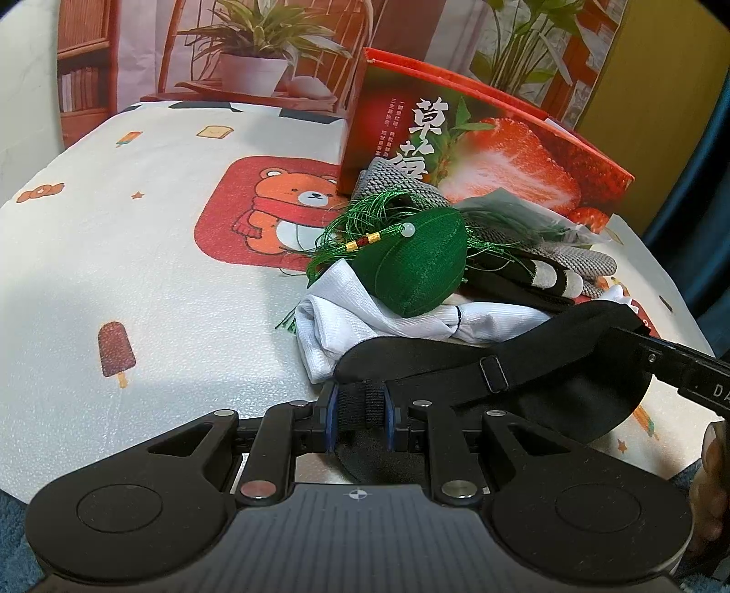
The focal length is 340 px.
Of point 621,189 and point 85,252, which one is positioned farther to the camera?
point 621,189

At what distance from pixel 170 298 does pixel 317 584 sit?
182 millimetres

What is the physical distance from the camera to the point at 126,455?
0.060m

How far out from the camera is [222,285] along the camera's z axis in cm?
19.6

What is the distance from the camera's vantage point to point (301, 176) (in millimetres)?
306

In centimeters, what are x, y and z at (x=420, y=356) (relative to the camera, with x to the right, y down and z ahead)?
(2.8, 2.3, 15.7)

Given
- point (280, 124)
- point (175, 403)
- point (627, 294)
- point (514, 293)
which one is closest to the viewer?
point (175, 403)

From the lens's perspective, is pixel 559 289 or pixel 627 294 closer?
pixel 559 289

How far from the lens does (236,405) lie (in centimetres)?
15.0

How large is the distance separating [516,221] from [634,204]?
2.197ft

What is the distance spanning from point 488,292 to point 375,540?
0.692 ft

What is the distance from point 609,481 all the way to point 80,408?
7.91 inches

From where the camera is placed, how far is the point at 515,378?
0.521 ft

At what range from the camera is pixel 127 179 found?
249 mm

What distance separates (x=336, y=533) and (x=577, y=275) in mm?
273

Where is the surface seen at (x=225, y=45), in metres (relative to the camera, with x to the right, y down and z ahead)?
(-0.251, -0.489, 0.465)

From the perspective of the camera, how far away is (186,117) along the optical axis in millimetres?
377

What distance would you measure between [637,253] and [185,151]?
2.264 feet

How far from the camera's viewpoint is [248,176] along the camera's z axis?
0.288 m

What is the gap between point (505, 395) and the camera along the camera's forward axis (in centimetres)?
16.1

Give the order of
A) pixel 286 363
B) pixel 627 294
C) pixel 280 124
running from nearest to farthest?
pixel 286 363 → pixel 627 294 → pixel 280 124

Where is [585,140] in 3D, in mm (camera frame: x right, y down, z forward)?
(288, -212, 328)

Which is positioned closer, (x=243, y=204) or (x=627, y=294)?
(x=243, y=204)
